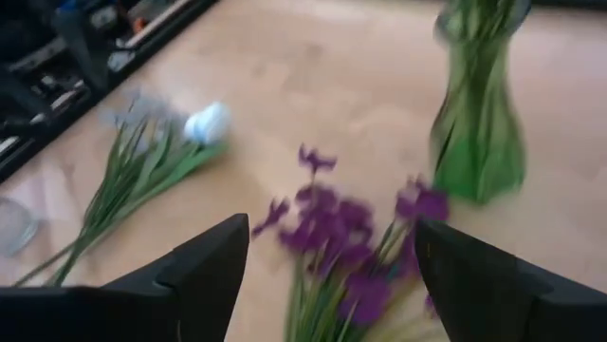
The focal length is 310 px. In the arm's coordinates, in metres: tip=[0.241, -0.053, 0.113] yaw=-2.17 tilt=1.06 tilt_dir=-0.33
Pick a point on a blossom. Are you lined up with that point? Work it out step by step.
Blossom: pixel (317, 161)
Where the gripper would land, going straight down: (402, 304)
Error right in the image: about -0.057 m
Error up in the image: about 0.134 m
Image right, in the arm's axes = (cos(yaw), sin(yaw)) = (cos(-2.17), sin(-2.17)) = (-0.564, -0.826)
Image up, in the arm's axes = (-sin(yaw), cos(yaw)) = (0.826, -0.564)
Move = error right * image right + error up * image up = -0.057 * (-0.564, -0.826) + 0.134 * (0.826, -0.564) = (0.143, -0.028) m
New position = tip + move = (0.241, -0.053) + (0.143, -0.028) = (0.384, -0.081) m
Length of the move = sqrt(0.143^2 + (-0.028)^2) = 0.146 m
Lined up (within 0.02 m)? 0.146 >= 0.02, so no
